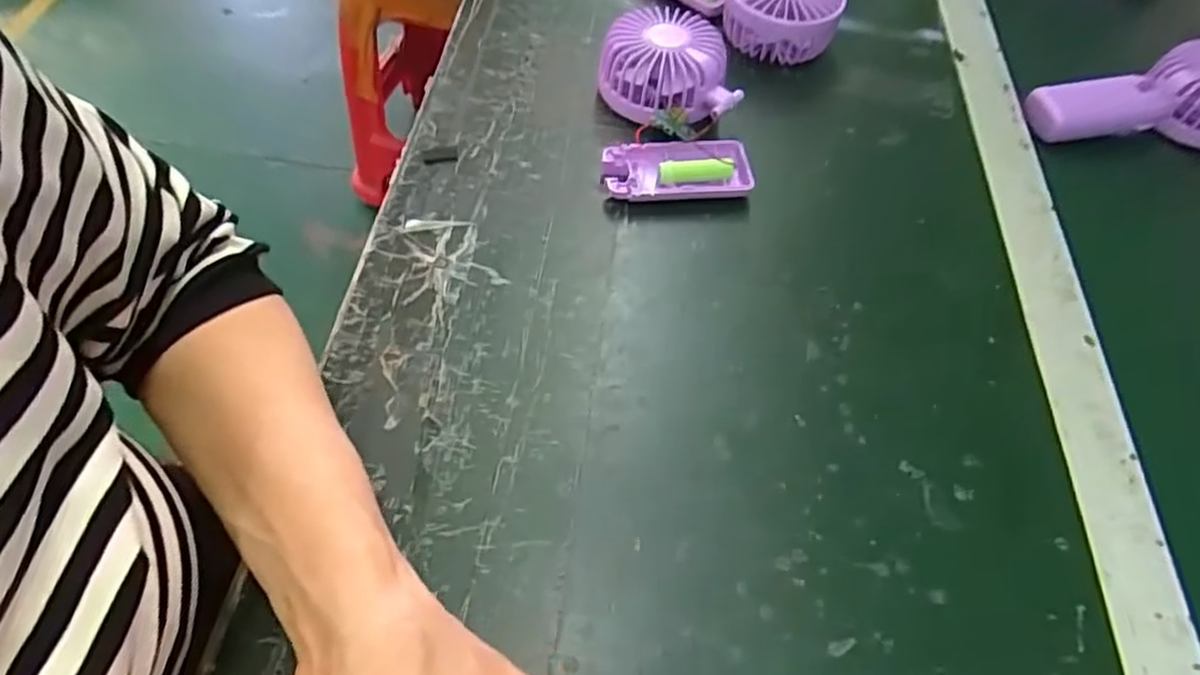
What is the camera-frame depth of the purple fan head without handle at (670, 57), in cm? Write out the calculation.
Edges: (598, 92), (742, 92)
Actual size across the view ~ 10.0 cm
Size in the image = 742 - 598 = 144 px
Focal length ~ 670 px
Distance = focal length * actual size / size in the image = 670 * 10.0 / 144 = 46.5 cm
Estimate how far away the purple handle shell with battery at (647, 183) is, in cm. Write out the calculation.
Edges: (601, 173), (751, 169)
Actual size across the view ~ 9.7 cm
Size in the image = sqrt((751 - 601)**2 + (173 - 169)**2) = 150 px
Distance = focal length * actual size / size in the image = 670 * 9.7 / 150 = 43.3 cm
